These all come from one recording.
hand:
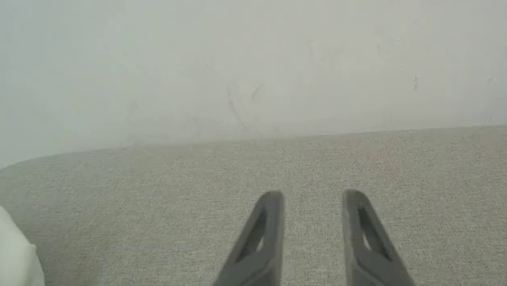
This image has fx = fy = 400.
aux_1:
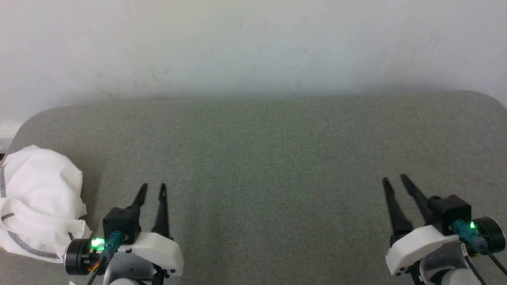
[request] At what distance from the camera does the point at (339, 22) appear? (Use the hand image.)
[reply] approximately 0.505 m
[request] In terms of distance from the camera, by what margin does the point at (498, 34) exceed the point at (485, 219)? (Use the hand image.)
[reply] approximately 0.210 m
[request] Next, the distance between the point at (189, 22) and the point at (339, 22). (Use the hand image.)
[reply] approximately 0.191 m
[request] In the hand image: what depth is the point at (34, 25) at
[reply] approximately 0.558 m
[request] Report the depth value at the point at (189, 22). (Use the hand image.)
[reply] approximately 0.531 m
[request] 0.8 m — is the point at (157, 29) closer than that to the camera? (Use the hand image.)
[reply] yep
